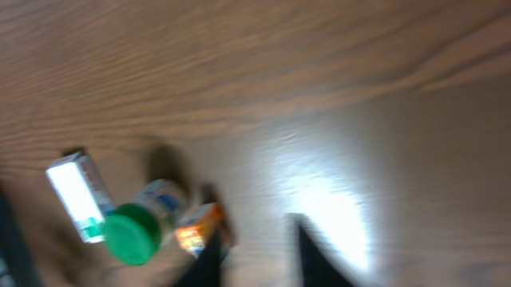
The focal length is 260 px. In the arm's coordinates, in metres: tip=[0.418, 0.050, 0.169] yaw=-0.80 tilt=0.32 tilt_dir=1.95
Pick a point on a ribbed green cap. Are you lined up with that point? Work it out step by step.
Ribbed green cap: at (132, 230)
Spot straight below the gripper: (307, 125)
Gap right in the image ≈ -0.161 m
Gap up in the image ≈ -0.104 m
Image right, in the arm's axes = (cos(yaw), sin(yaw)) = (cos(-0.80), sin(-0.80)) = (0.697, -0.717)
Image up, in the arm's axes = (-sin(yaw), cos(yaw)) = (0.717, 0.697)
Move = gap right · image right + gap up · image up = -0.161 · (0.697, -0.717) + (-0.104) · (0.717, 0.697) = (-0.187, 0.043) m
New position = tip + move = (0.418, 0.050) + (-0.187, 0.043) = (0.231, 0.093) m
Length of the move = √((-0.187)² + 0.043²) = 0.192 m
Lined up (within 0.02 m)? 0.192 ≥ 0.02, so no
